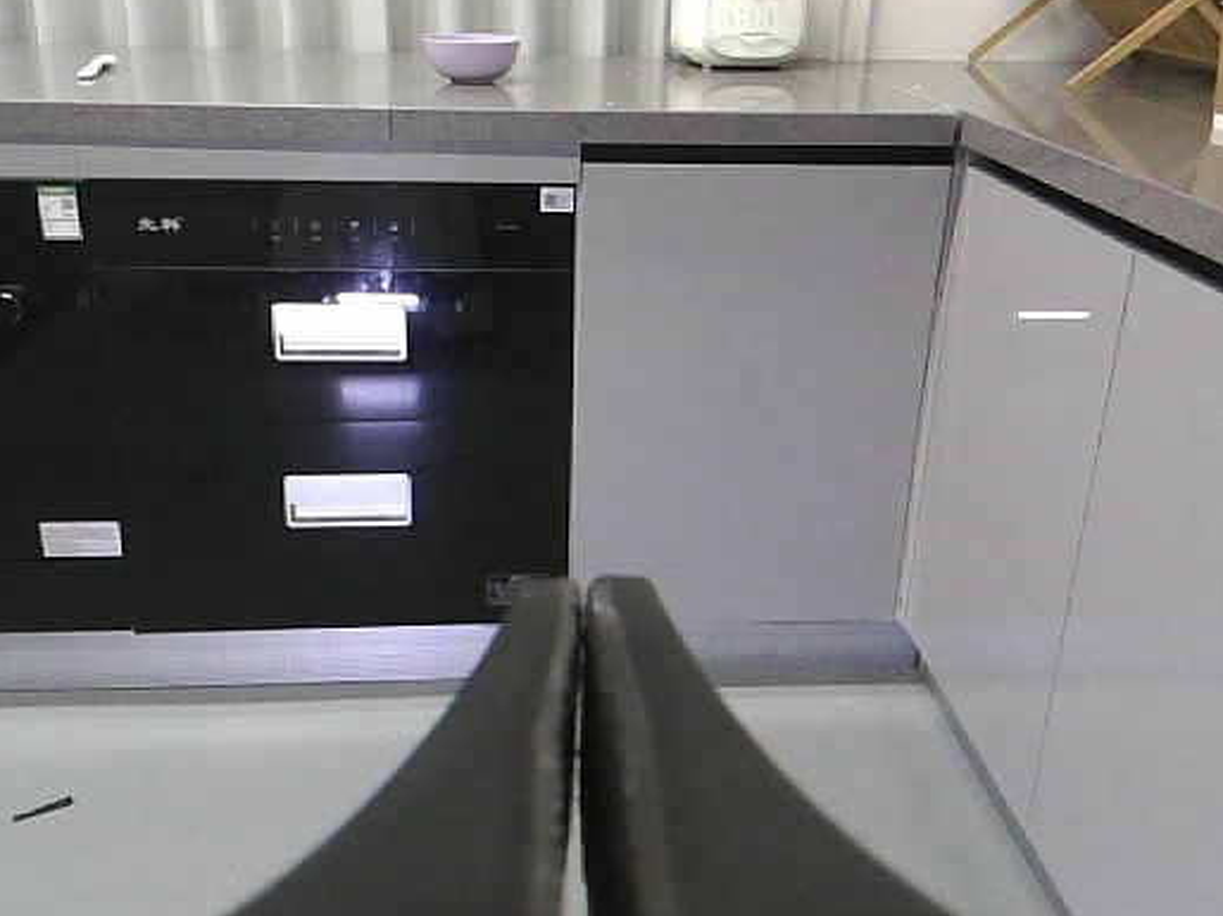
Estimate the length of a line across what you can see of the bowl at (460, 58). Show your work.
Physical span ≈ 11.3 cm
Opposite edges: (429, 58), (515, 58)
Span in pixels = 515 − 429 = 86 px
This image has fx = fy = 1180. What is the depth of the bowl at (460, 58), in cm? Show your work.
Depth = focal length × physical span ÷ span in pixels = 1180 × 11.3 ÷ 86 = 155.0 cm
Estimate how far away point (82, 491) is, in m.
1.53
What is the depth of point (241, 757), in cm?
153.6
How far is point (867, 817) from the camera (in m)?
1.44
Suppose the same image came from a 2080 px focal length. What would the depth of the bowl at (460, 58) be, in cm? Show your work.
Depth = focal length × physical span ÷ span in pixels = 2080 × 11.3 ÷ 86 = 273.3 cm
